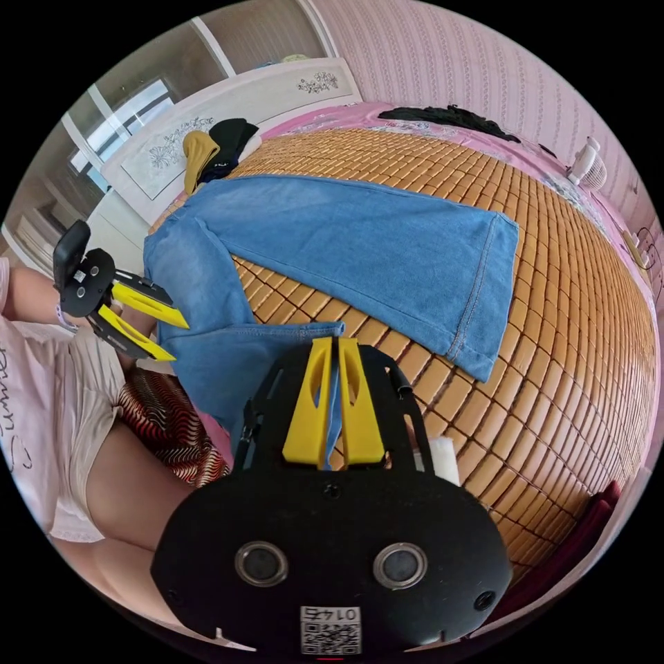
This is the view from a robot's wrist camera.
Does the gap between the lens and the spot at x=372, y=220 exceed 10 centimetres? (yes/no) Yes
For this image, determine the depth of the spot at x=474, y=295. About 16.8 centimetres
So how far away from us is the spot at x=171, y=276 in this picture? About 32.8 centimetres
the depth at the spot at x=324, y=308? About 21.4 centimetres
